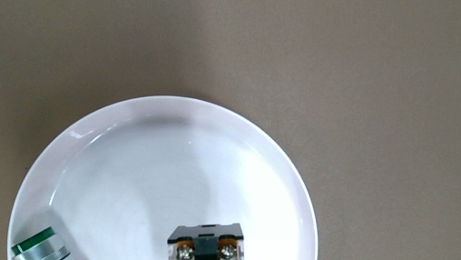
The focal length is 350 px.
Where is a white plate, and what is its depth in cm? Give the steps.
Location: (148, 165)
Edges: (15, 205), (309, 200)
Apparent size = sqrt((309 - 15)^2 + (205 - 200)^2) = 294 px
Real size ≈ 17.6 cm
Depth = focal length * real size / apparent size = 350 * 17.6 / 294 = 21.0 cm
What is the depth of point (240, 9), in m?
0.223
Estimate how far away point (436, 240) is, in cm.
24.3
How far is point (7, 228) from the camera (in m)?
0.221
